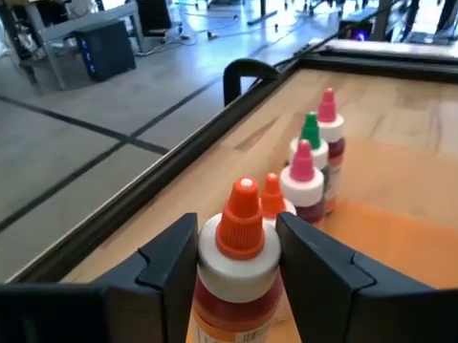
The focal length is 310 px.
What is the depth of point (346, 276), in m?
0.062
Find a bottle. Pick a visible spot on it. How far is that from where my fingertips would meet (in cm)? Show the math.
Where the fingertips would meet: pixel (240, 228), depth ≈ 11.0 cm
Bottle: pixel (240, 289), depth ≈ 9.2 cm
Ahead = object depth - fingertip depth = 9.2 - 11.0 = -1.8 cm
Right of the fingertips ≈ -0.1 cm
Down from the fingertips ≈ 1.5 cm
Distance = sqrt(ahead^2 + right^2 + down^2) = sqrt((-1.8)^2 + (-0.1)^2 + 1.5^2) = 2.3 cm
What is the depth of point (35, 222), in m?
1.548
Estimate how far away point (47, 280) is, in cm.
26.3
